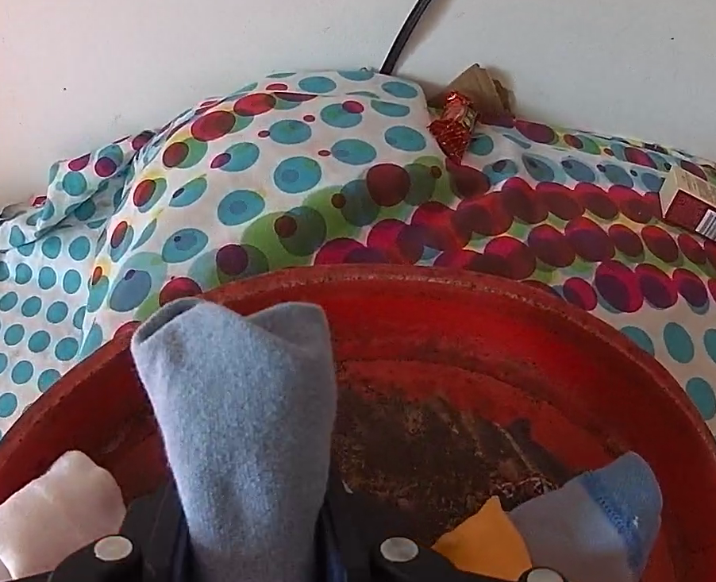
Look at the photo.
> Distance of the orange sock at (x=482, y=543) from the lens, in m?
I'd estimate 0.122 meters.
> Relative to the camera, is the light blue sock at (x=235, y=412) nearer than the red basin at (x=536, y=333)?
Yes
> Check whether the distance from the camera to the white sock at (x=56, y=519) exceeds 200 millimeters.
No
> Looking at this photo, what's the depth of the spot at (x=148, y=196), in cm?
The spot at (x=148, y=196) sits about 27.0 centimeters away.
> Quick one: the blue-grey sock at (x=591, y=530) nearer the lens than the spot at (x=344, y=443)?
Yes
